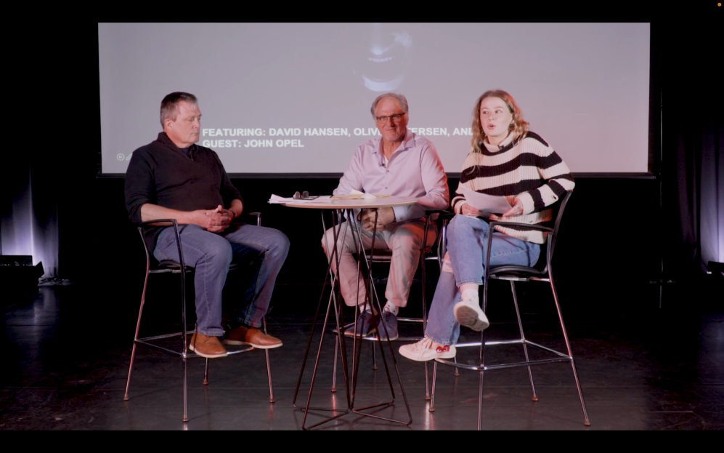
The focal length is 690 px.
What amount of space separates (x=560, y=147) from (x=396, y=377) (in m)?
2.96

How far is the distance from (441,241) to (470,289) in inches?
28.3

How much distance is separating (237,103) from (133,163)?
243 cm

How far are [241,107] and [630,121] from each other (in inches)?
118

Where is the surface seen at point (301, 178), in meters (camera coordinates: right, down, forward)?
(-0.46, -0.37, 5.30)

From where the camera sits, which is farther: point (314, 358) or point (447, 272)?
point (314, 358)

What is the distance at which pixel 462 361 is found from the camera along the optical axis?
11.0ft

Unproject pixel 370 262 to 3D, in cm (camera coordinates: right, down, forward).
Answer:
(3, 14, 269)

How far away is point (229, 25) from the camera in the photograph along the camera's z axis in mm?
5305

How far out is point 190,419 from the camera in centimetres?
258

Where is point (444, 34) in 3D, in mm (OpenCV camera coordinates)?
(630, -1472, 5297)

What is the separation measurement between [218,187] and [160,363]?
3.03 feet

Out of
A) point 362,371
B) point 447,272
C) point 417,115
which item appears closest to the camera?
point 447,272

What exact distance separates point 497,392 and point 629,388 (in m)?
0.56

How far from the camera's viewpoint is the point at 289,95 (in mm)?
5324

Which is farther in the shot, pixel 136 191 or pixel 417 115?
pixel 417 115

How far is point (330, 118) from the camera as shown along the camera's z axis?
534cm

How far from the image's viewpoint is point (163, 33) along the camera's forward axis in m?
5.30

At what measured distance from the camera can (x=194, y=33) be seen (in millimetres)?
5309

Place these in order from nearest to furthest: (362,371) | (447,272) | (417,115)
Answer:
(447,272), (362,371), (417,115)

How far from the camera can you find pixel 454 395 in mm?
2824

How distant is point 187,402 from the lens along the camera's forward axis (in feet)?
9.10

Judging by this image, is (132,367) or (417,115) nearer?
(132,367)
